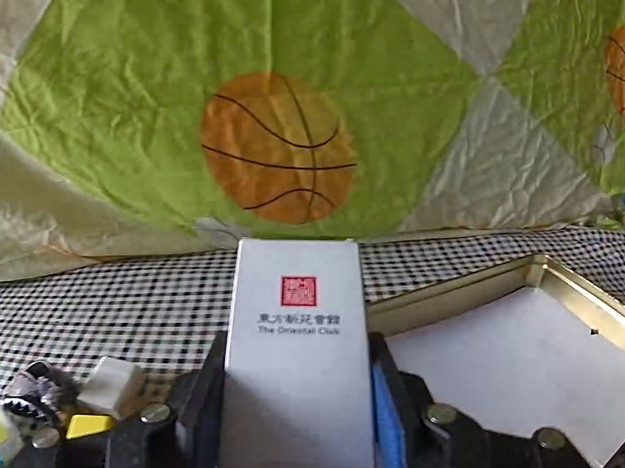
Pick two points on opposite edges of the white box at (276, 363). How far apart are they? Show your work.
Actual size: about 4.0 cm
Endpoints: (226, 362), (369, 365)
Size in pixels = sqrt((369 - 226)^2 + (365 - 362)^2) = 143 px
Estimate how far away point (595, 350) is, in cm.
25.7
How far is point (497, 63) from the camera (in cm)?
35.4
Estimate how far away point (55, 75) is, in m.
0.287
